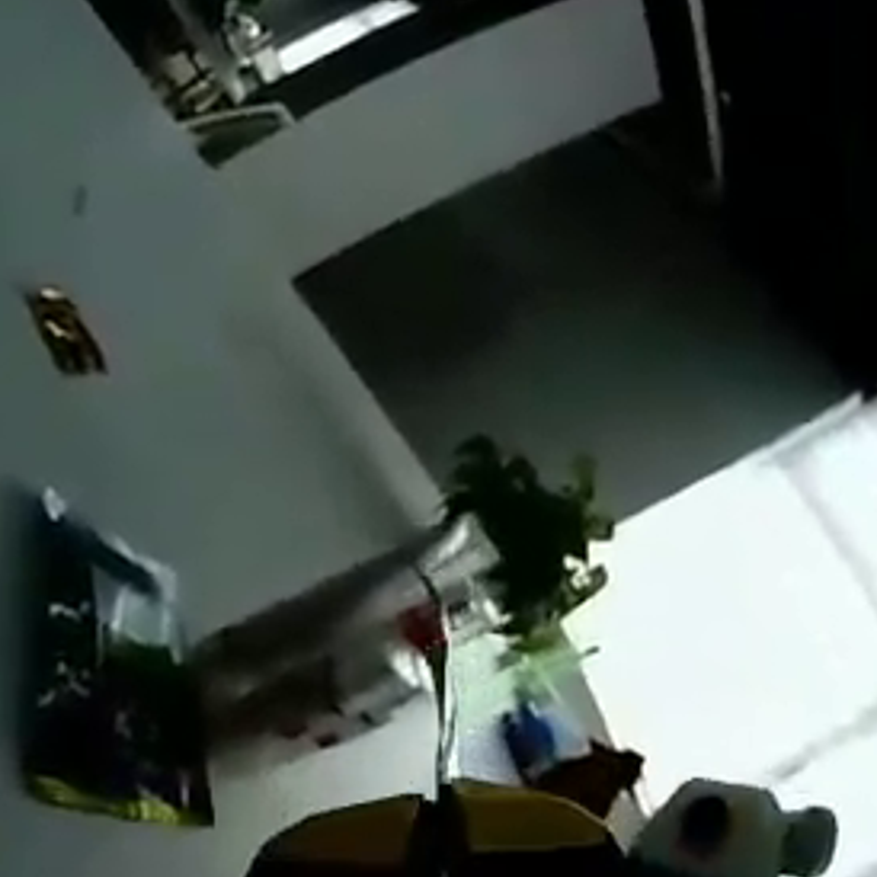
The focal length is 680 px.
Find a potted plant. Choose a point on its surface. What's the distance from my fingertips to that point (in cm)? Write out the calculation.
Where the fingertips would meet: pixel (400, 731), depth ≈ 12.4 cm
Potted plant: pixel (545, 529), depth ≈ 113.7 cm
Ahead = object depth - fingertip depth = 113.7 - 12.4 = 101.3 cm
Right of the fingertips ≈ 22.6 cm
Down from the fingertips ≈ 5.0 cm
Total distance = √(ahead² + right² + down²) = √(101.3² + 22.6² + 5.0²) = 103.9 cm
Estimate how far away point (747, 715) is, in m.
2.165
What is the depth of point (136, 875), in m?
0.236
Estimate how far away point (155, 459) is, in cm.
45.1
